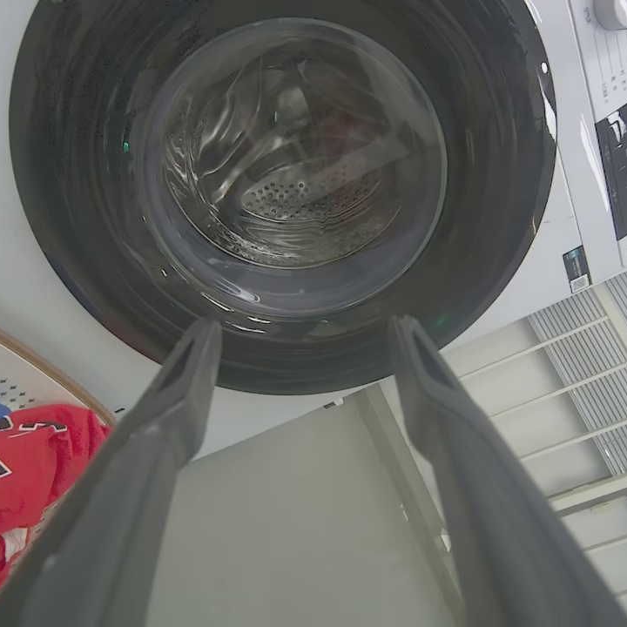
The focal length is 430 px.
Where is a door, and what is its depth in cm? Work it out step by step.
Pixel: (65, 175)
Edges: (20, 197), (544, 197)
Span in pixels = 544 - 20 = 524 px
True span ≈ 48.9 cm
Depth = focal length * true span / span in pixels = 430 * 48.9 / 524 = 40.1 cm
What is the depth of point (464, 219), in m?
0.433
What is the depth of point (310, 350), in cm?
51.8
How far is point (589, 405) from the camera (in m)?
1.873
